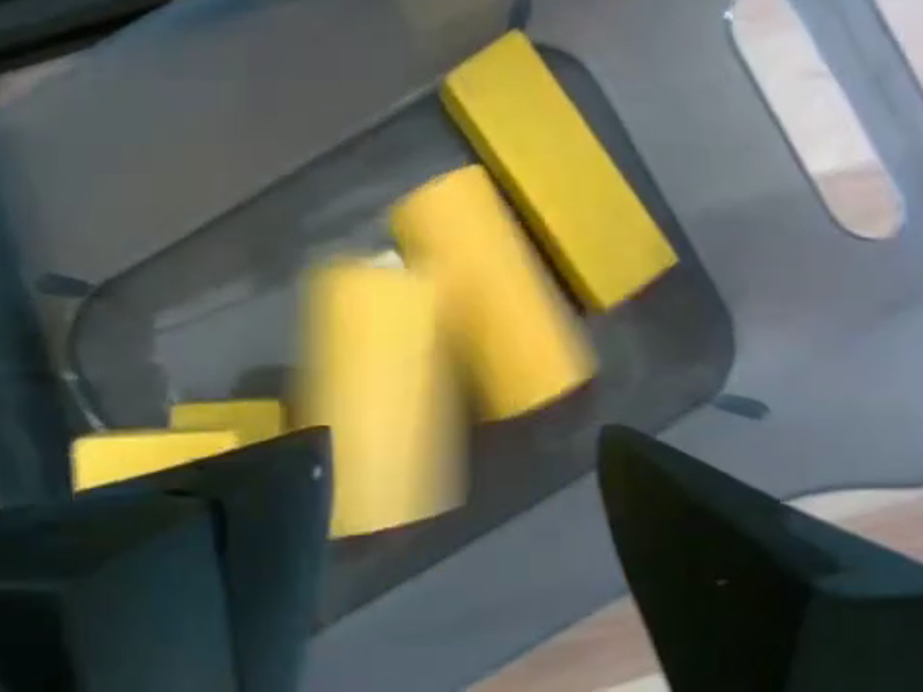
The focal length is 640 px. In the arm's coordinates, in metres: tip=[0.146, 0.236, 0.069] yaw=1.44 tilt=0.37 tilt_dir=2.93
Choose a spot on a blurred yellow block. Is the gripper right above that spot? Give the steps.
Blurred yellow block: pixel (375, 387)
Where the gripper would land: (447, 430)
Error right in the image ≈ -0.018 m
Error up in the image ≈ 0.011 m
Image right, in the arm's axes = (cos(yaw), sin(yaw)) = (cos(1.44), sin(1.44)) = (0.130, 0.991)
Image up, in the arm's axes = (-sin(yaw), cos(yaw)) = (-0.991, 0.130)
Move = error right × image right + error up × image up = -0.018 × (0.130, 0.991) + 0.011 × (-0.991, 0.130) = (-0.013, -0.016) m
Goal = tip + move = (0.146, 0.236) + (-0.013, -0.016) = (0.133, 0.220) m
Length of the move = √((-0.013)² + (-0.016)²) = 0.021 m
Lined up (within 0.02 m)? 0.021 ≥ 0.02, so no
